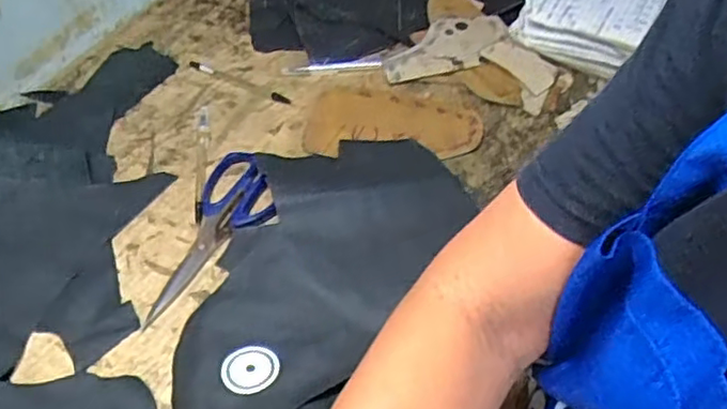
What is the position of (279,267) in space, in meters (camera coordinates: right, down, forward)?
(-0.067, 0.050, 0.532)

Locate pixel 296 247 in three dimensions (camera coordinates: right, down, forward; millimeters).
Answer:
(-53, 35, 535)

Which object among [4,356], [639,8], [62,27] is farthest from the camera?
[62,27]

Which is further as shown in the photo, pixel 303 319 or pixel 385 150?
pixel 385 150

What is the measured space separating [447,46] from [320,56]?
135mm

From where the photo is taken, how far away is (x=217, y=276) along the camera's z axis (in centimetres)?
54.6

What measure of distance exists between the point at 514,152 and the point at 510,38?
155 millimetres

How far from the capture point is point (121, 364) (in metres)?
0.501

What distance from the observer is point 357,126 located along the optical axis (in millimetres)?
648

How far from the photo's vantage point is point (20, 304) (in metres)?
0.533

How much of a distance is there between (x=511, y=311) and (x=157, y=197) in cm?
39.1

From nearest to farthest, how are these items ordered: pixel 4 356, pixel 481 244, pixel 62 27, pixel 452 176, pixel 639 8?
pixel 481 244
pixel 4 356
pixel 452 176
pixel 639 8
pixel 62 27

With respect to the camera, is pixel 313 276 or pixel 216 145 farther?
pixel 216 145

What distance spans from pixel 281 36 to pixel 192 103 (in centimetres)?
13.0

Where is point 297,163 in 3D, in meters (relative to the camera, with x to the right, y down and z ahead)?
(-0.059, -0.037, 0.603)

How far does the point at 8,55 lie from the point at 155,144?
203mm

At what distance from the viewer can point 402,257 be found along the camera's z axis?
53.9cm

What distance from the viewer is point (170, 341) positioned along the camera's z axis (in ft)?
1.677

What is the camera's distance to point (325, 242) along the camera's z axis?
21.23 inches

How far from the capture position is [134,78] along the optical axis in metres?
0.723

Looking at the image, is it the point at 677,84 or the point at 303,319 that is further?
the point at 303,319

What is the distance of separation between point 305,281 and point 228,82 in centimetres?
28.2

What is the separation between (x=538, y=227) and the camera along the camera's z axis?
0.310m
